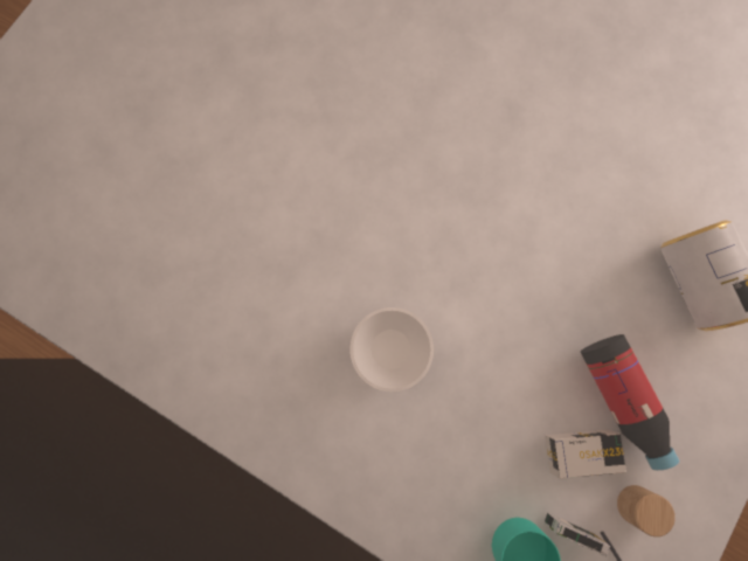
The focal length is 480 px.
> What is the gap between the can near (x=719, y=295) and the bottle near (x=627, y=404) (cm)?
Approx. 8.3 cm.
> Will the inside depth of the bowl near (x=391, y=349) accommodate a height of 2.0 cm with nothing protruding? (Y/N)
Y.
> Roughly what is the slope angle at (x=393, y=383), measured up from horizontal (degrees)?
Approx. 57°.
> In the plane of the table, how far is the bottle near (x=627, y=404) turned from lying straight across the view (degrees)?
Approx. 66°.
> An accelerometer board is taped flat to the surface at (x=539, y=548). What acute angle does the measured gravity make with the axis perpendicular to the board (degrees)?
Approx. 1°.
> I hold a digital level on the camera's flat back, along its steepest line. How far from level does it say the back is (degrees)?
Approx. 9°.
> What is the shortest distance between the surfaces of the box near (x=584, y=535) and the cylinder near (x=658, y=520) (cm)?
Approx. 3.6 cm.
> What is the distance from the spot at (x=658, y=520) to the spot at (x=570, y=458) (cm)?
Approx. 10.3 cm.
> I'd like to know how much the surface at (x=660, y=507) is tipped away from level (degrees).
Approx. 0°.
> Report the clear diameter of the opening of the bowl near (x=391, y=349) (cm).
Approx. 8.7 cm.
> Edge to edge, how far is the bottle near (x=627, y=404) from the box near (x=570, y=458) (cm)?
Approx. 0.5 cm.
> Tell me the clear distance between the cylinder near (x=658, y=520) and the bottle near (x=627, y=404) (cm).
Approx. 2.3 cm.
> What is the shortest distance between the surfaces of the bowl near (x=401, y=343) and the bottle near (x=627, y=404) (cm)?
Approx. 17.0 cm.
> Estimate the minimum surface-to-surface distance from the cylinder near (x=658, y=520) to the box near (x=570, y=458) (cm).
Approx. 2.5 cm.
